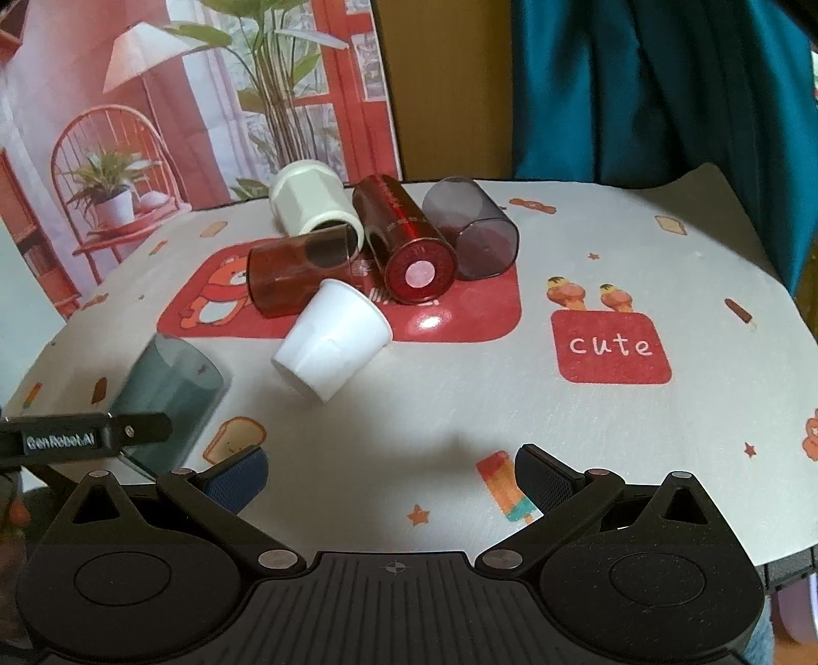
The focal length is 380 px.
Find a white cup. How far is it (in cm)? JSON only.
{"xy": [339, 331], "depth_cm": 23.8}
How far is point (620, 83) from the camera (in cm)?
31.2
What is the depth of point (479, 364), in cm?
26.8
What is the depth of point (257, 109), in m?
0.607
